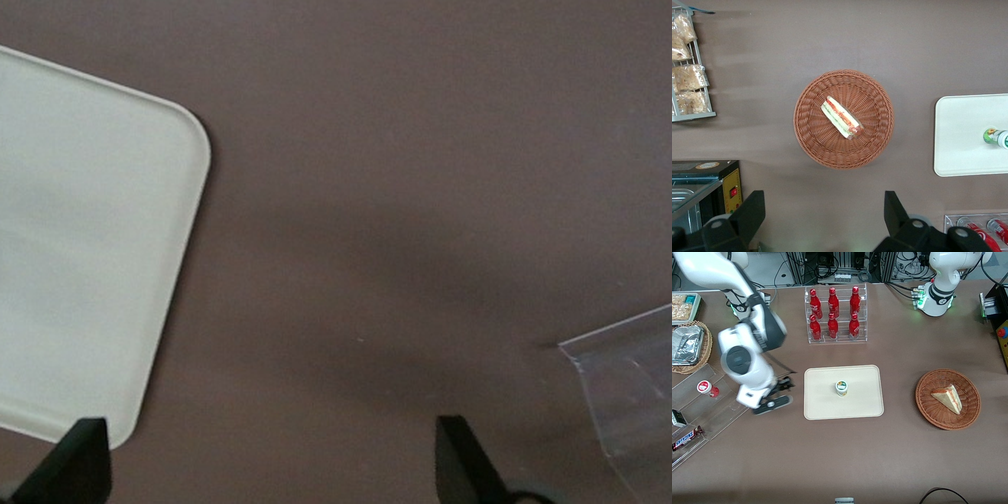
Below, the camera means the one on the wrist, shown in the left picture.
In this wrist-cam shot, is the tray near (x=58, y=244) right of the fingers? Nope
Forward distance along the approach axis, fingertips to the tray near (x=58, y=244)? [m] Estimated 0.238 metres.
